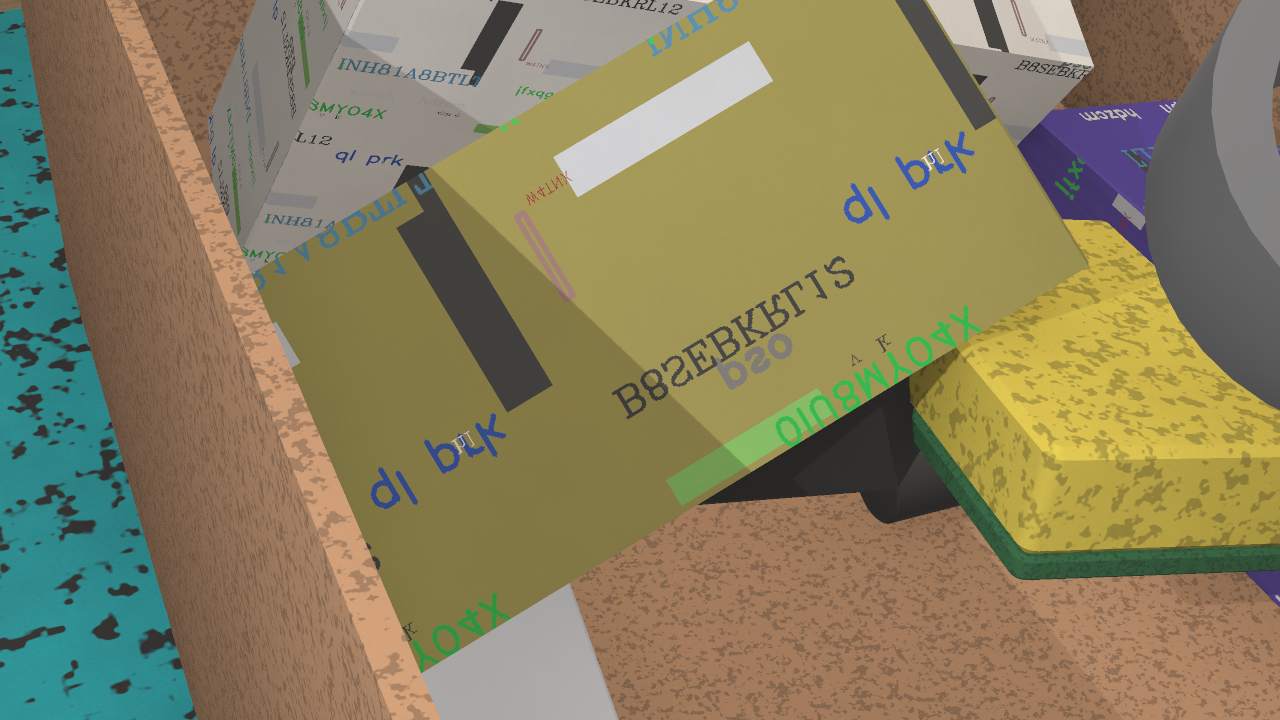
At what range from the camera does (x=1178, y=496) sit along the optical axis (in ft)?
1.275

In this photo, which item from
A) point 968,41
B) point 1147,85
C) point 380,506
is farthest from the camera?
point 1147,85

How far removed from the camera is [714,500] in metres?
0.436

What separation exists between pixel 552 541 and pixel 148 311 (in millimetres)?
96

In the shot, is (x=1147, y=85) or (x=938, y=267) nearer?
(x=938, y=267)

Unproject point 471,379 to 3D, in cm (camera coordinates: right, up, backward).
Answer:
(-3.6, -0.4, -40.1)

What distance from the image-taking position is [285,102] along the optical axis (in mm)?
491

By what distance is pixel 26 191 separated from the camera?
69.7cm

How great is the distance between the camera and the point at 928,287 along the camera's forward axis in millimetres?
405

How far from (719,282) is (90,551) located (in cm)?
23.4

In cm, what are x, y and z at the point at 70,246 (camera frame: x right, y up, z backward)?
(-18.3, 3.6, -60.6)

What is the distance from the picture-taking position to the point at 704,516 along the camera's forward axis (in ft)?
1.825

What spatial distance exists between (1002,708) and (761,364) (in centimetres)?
14.9

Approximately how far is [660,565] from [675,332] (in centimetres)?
15.0

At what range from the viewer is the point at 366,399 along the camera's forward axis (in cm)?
40.0

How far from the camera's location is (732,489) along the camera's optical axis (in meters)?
0.433

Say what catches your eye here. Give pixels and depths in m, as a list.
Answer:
- sponge (1102, 433): 0.384 m

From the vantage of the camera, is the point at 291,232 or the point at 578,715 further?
the point at 291,232
